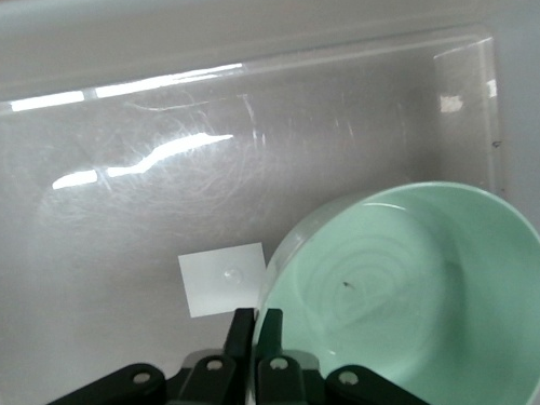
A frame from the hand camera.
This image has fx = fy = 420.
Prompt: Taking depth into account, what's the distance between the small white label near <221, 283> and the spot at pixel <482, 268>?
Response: About 0.127 m, straight-line.

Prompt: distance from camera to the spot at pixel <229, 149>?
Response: 0.212 m or so.

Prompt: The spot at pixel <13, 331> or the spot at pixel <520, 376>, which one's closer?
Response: The spot at pixel <520, 376>, I think.

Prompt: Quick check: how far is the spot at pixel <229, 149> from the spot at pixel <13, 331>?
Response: 0.154 m

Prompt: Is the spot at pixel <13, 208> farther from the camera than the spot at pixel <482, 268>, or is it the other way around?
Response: The spot at pixel <13, 208>, it's more distant.

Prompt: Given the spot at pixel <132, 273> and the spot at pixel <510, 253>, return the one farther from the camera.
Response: The spot at pixel <132, 273> lies farther out.

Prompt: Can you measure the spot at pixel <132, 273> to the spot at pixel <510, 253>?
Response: Straight line: 0.179 m.

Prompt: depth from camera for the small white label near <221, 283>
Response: Estimated at 0.226 m.

